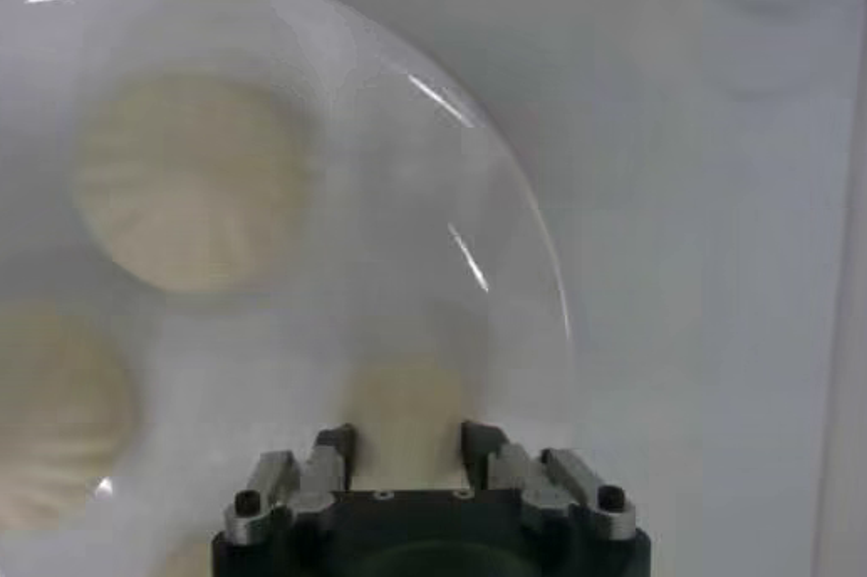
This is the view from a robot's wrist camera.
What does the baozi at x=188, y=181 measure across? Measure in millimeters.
I'd put it at 87mm.
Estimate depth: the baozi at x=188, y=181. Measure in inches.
8.4in.
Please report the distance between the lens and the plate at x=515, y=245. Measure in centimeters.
Around 24.1cm.
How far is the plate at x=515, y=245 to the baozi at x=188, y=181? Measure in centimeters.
About 13.7cm, straight-line.
